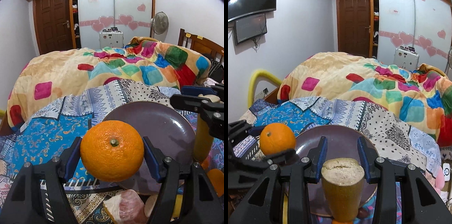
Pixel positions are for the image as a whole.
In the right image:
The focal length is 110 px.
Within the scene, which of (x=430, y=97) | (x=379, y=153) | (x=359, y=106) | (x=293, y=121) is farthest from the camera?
(x=430, y=97)

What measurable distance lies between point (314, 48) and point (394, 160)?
84.09 inches

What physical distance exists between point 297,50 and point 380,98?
1.574 m

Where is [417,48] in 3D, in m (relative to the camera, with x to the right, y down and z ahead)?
(1.274, -1.054, 1.174)

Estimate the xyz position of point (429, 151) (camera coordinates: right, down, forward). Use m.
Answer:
(0.352, 0.155, 0.286)

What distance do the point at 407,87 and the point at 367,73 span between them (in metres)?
0.254

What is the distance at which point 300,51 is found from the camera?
1453 mm

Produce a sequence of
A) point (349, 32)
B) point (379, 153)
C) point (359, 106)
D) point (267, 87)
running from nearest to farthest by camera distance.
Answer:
point (379, 153) → point (359, 106) → point (267, 87) → point (349, 32)

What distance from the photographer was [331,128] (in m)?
0.247

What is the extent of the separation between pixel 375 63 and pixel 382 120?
2.003ft

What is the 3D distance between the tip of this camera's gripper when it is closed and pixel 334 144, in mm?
104

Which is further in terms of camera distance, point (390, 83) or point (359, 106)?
point (390, 83)

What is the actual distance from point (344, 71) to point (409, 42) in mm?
1566

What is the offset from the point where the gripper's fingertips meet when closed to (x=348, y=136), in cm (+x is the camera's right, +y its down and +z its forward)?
(1.6, 1.6, 10.5)

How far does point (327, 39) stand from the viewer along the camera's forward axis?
199.5 cm

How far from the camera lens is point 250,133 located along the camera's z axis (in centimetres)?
13.4

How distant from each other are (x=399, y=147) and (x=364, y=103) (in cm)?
19.2

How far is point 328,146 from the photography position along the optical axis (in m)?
0.222

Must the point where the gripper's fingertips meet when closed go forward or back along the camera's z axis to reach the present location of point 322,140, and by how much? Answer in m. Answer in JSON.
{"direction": "back", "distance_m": 0.023}

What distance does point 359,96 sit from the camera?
1.242 ft

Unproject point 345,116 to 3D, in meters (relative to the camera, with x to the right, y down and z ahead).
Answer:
(0.019, 0.016, 0.372)

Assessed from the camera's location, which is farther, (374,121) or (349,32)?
(349,32)

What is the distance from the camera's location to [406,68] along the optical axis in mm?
1198

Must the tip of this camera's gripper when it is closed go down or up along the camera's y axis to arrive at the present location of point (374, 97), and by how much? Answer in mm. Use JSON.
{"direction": "up", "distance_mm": 95}

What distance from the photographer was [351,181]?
0.062m

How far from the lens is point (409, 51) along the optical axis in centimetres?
109.1

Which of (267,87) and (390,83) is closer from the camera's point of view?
(390,83)
